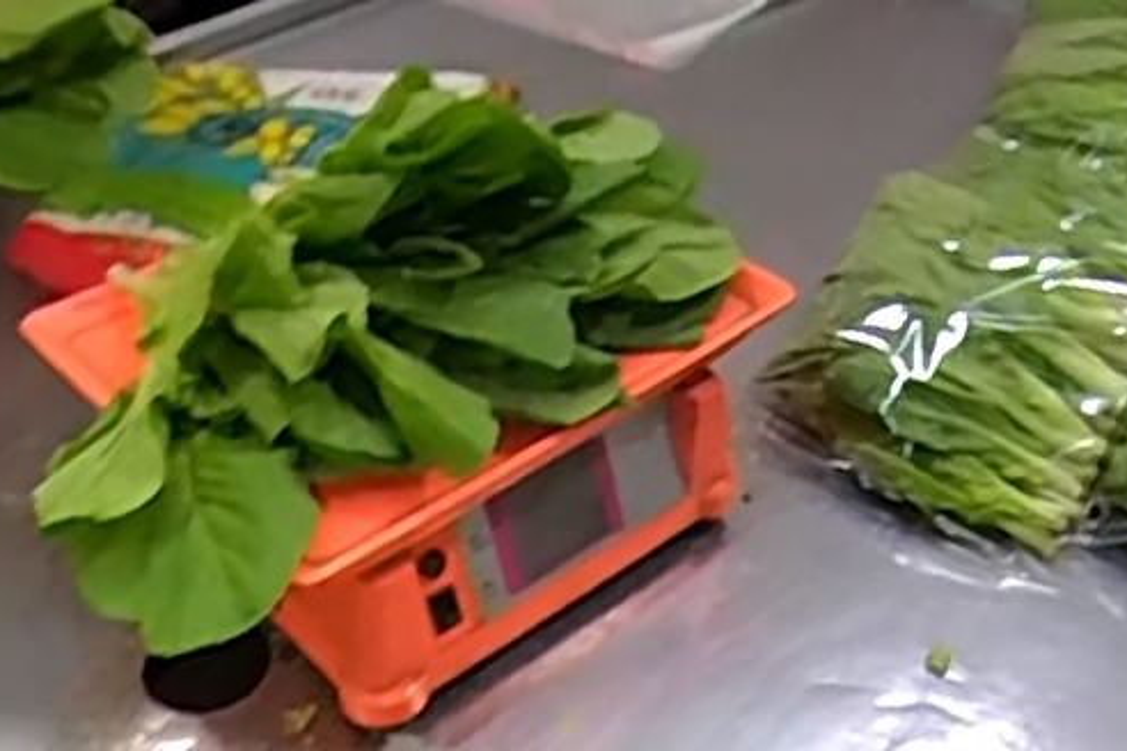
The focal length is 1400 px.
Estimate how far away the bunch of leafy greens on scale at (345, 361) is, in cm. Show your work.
Opposite edges: (86, 602), (689, 151)
True size ≈ 33.7 cm
Apparent size = √((689 − 86)² + (602 − 151)²) = 753 px
Depth = focal length × true size / apparent size = 1400 × 33.7 / 753 = 62.7 cm
